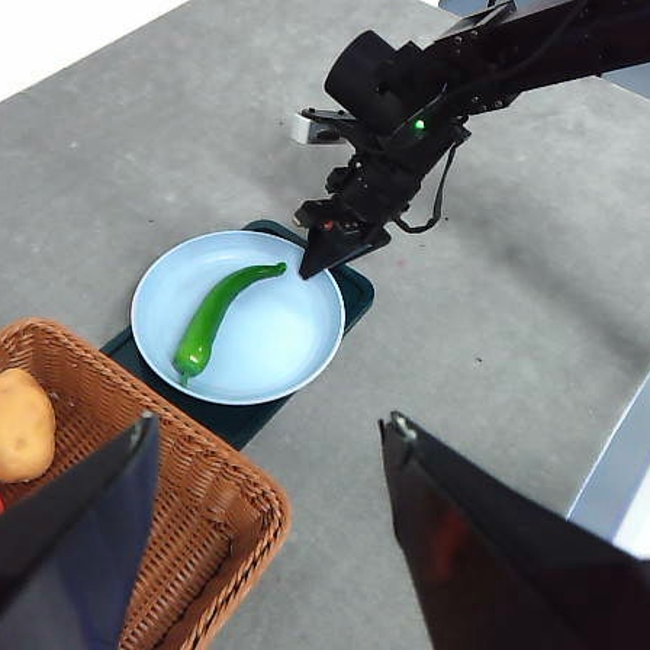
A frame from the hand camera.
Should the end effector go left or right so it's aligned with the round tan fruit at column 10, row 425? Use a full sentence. Measured against the claw, the round tan fruit at column 10, row 425 lies left.
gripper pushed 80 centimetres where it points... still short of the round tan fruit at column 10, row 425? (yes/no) No.
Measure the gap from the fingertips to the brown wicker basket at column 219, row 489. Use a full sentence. Right now, the brown wicker basket at column 219, row 489 is 15.5 inches from the gripper tips.
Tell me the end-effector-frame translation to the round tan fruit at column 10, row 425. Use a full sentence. Using the gripper's own axes, the move from the fingertips to the round tan fruit at column 10, row 425 is 7.7 inches to the left, 7.4 inches down and 12.4 inches forward.
